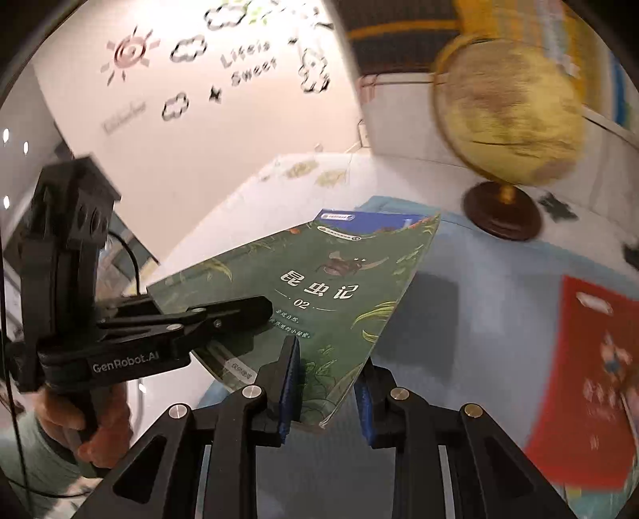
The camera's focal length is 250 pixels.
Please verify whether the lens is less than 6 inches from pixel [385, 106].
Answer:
no
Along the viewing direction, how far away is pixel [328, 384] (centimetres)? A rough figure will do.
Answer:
11 centimetres
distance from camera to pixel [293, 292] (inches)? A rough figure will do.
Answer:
7 inches
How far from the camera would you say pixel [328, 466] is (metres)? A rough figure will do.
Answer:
0.17 metres
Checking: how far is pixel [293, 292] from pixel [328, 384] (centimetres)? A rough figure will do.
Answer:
8 centimetres
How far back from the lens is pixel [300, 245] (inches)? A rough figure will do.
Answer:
9 inches
